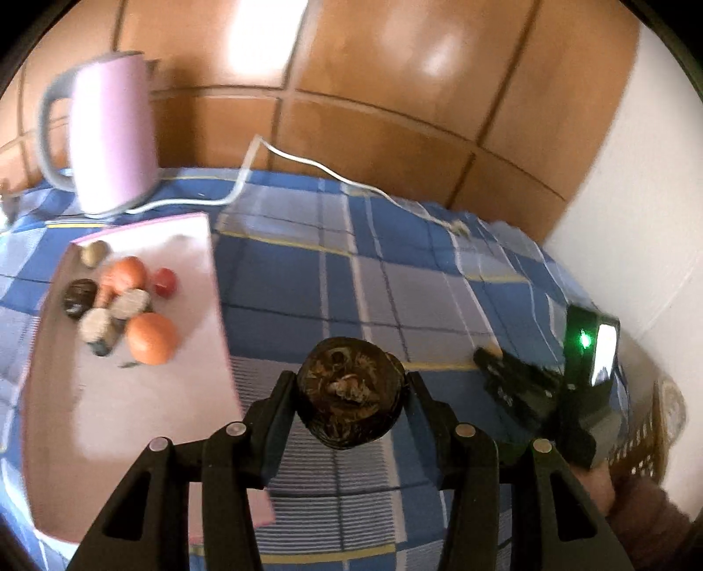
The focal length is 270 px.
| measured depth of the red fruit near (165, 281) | 0.195 m |
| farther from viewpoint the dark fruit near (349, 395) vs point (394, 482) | point (394, 482) |
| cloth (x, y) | (396, 272) |
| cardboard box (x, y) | not in view |
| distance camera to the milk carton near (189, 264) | milk carton not visible |
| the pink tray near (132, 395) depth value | 0.142 m |
